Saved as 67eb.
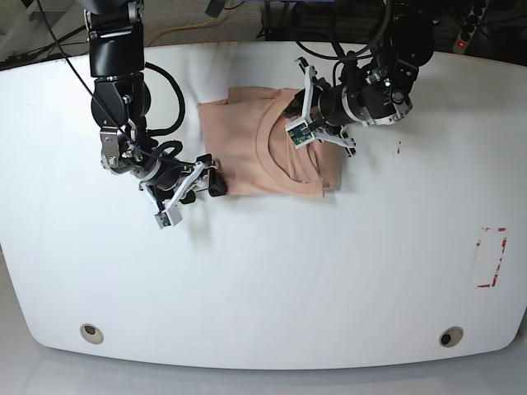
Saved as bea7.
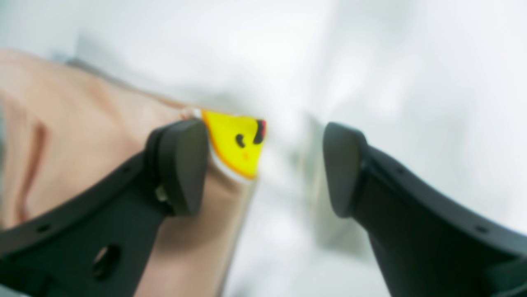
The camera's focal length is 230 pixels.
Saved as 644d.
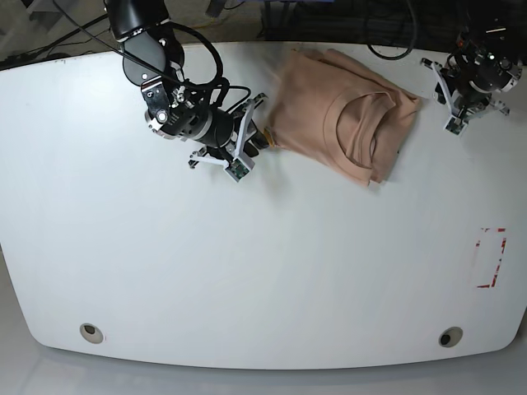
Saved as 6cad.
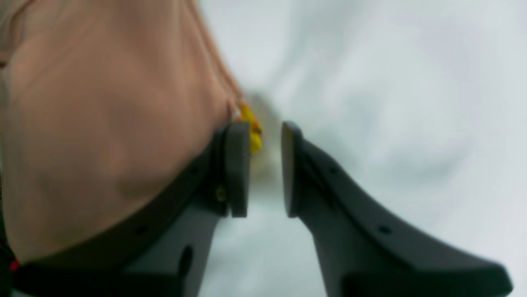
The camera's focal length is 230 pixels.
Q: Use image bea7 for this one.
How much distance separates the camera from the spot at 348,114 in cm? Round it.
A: 14
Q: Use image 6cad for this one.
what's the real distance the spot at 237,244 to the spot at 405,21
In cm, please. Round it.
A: 18
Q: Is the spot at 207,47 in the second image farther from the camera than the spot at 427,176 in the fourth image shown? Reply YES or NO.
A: YES
